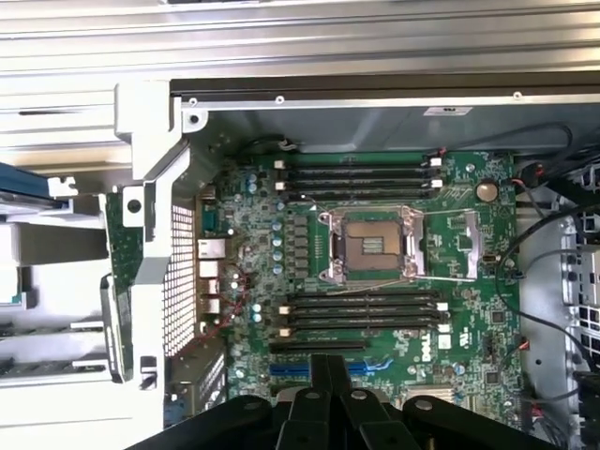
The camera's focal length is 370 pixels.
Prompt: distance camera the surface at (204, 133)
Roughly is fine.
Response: Roughly 25 centimeters

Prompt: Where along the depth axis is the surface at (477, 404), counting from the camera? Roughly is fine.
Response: Roughly 35 centimeters

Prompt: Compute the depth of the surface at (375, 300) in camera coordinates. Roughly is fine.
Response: Roughly 36 centimeters

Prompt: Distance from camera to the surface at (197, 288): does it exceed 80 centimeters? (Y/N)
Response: N

